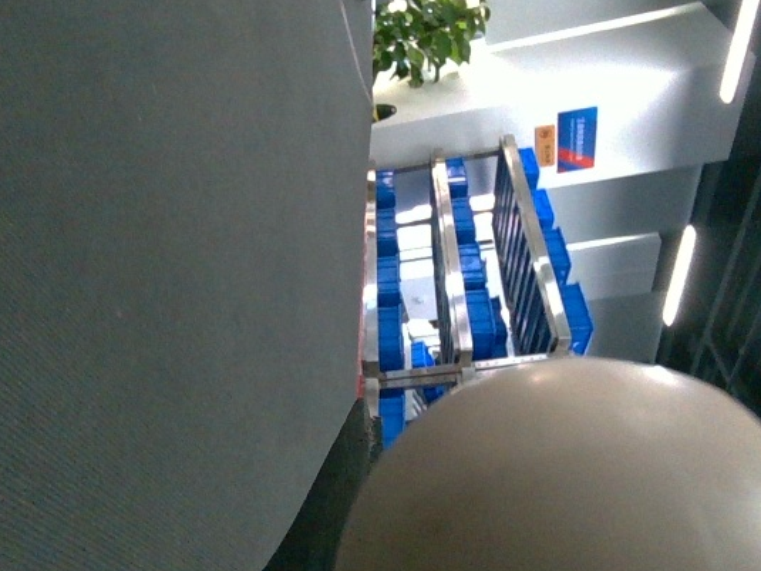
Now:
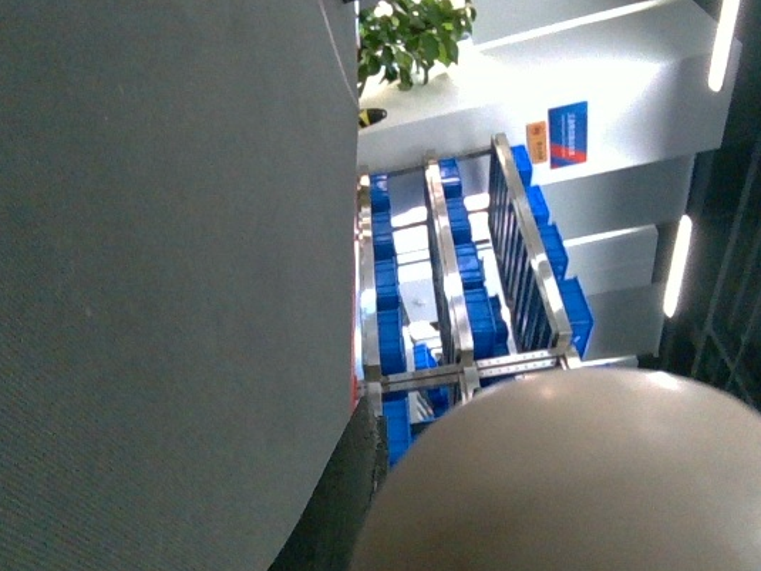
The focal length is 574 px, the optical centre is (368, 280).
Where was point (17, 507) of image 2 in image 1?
[50, 506]
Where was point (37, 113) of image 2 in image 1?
[77, 114]
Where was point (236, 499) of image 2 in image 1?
[248, 498]
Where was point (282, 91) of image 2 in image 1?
[302, 90]
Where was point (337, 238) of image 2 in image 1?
[349, 238]
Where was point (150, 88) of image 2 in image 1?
[180, 88]
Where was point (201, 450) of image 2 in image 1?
[217, 450]
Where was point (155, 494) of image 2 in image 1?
[175, 494]
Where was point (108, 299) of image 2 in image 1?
[137, 300]
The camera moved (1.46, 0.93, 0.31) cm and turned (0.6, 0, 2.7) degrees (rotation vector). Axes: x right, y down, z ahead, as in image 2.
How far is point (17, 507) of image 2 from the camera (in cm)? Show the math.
In image 1: (50, 506)
Lens distortion: small
Corrected for the turn = (50, 506) rotated by (-0.6, 0, -2.7) degrees = (60, 528)
Disparity in x = 60 − 17 = 43 px
Pixels from centre = 60 − 368 = -308 px
Depth = (focal length × move right − pixels from centre × move ahead) / disparity = (574 × 1.46 − (-308) × 0.31) / 43 = (838.04 − (-95.48)) / 43 = 933.52 / 43 = 21.7 cm
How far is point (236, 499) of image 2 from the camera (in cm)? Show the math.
In image 1: (248, 498)
Lens distortion: small
Corrected for the turn = (248, 498) rotated by (-0.6, 0, -2.7) degrees = (258, 510)
Disparity in x = 258 − 236 = 22 px
Pixels from centre = 258 − 368 = -110 px
Depth = (focal length × move right − pixels from centre × move ahead) / disparity = (574 × 1.46 − (-110) × 0.31) / 22 = (838.04 − (-34.1)) / 22 = 872.14 / 22 = 39.6 cm
